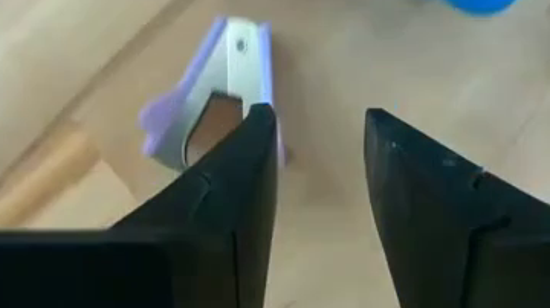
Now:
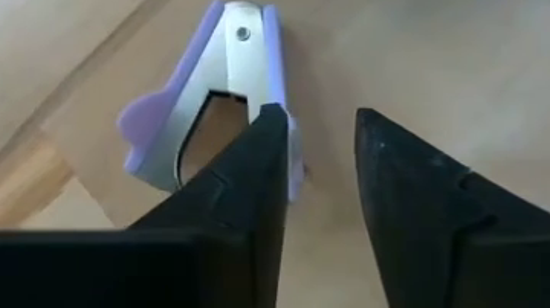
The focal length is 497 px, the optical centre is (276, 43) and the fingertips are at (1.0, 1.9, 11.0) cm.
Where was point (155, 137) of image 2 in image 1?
[167, 127]
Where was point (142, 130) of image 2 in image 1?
[157, 123]
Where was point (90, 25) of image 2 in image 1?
[112, 33]
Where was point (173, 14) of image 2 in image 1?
[182, 25]
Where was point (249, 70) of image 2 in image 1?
[245, 76]
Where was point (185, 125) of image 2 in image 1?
[192, 118]
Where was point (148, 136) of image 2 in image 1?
[162, 127]
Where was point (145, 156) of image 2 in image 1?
[160, 143]
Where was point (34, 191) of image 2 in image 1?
[68, 169]
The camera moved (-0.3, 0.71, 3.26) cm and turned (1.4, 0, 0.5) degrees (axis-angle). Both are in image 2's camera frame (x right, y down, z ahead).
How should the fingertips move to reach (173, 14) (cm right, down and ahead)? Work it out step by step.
Same point in image 1: (182, 25)
Lens distortion: small
With the camera's turn undone = (182, 25) rotated by (-1.4, 0, -0.5) degrees = (182, 38)
Parallax in y = 38 - 14 = 24 px
Pixels from centre = 38 - 43 = -5 px
Depth = (focal length * move down - pixels from centre * move ahead) / parallax = (497 * 0.71 - (-5) * 3.26) / 24 = (352.87 - (-16.3)) / 24 = 369.17 / 24 = 15.4 cm
Right of the camera = (x - centre x) * depth / focal length = (173 - 276) * 15.4 / 497 = -3.2 cm
Down from the camera = (y - centre y) * depth / focal length = (14 - 43) * 15.4 / 497 = -0.9 cm
Offset = (right, down, depth) - fingertips = (-3.2, -0.9, 15.4) - (1.0, 1.9, 11.0) = (-4.2, -2.8, 4.4) cm
Would closing now pinch that exact spot? no
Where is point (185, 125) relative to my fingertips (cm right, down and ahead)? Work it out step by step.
Same point in image 1: (192, 118)
Lens distortion: small
With the camera's turn undone = (192, 118) rotated by (-1.4, 0, -0.5) degrees = (192, 131)
Parallax in x = 192 - 185 = 7 px, too small to triangulate
Estimated depth: about 13.3 cm
Right of the camera = (x - centre x) * depth / focal length = (185 - 276) * 13.3 / 497 = -2.4 cm
Down from the camera = (y - centre y) * depth / focal length = (125 - 43) * 13.3 / 497 = 2.2 cm
Offset = (right, down, depth) - fingertips = (-2.4, 2.2, 13.3) - (1.0, 1.9, 11.0) = (-3.4, 0.3, 2.3) cm
Would closing now pinch that exact spot? no
